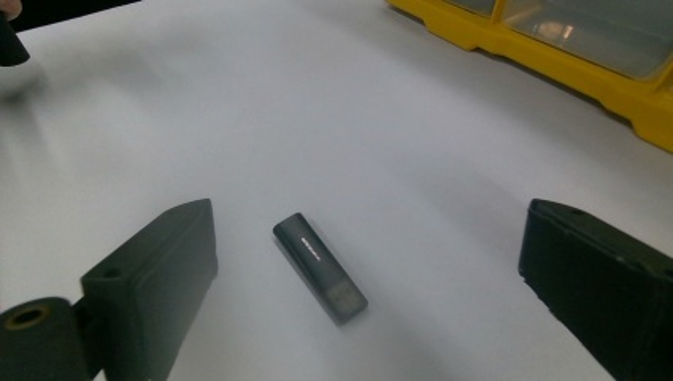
Prompt: what's the real distance the small dark grey USB stick seen at column 319, row 267 to the white table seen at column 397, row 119
A rough figure will do. Answer in a sentence.
Response: Taking depth into account, the small dark grey USB stick and the white table are 5 inches apart.

Prompt: Need to know the nearer one: the white table or the small dark grey USB stick. Answer in a sentence.
Response: For the white table versus the small dark grey USB stick, closer to the camera is the small dark grey USB stick.

